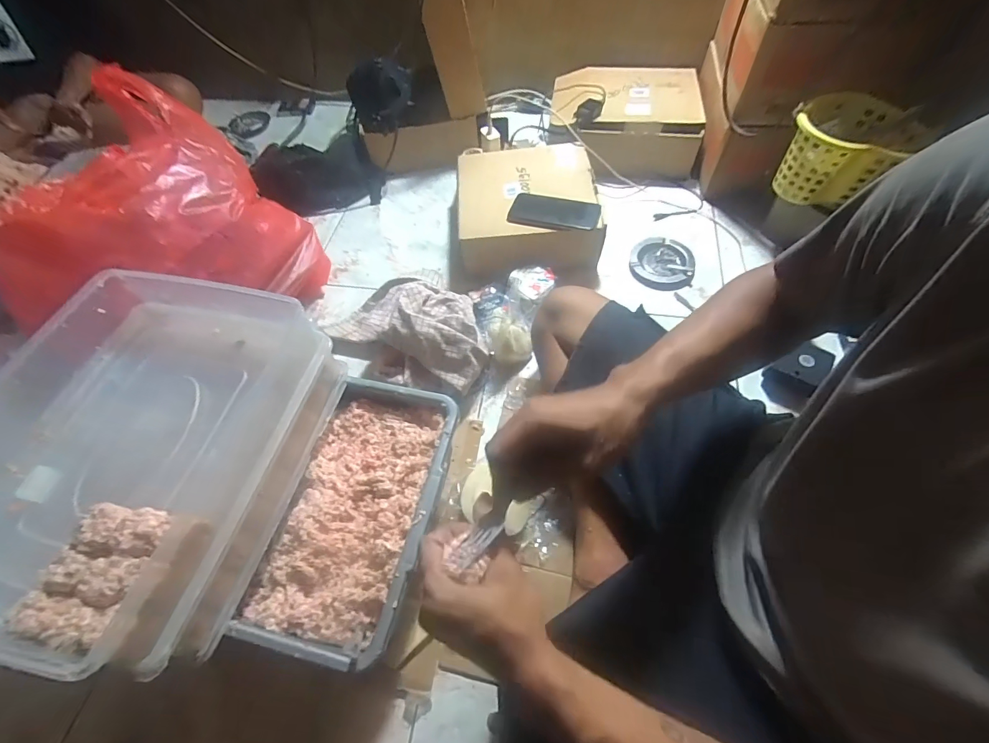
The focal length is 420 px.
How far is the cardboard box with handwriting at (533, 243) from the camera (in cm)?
82.5
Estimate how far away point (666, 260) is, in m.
0.785
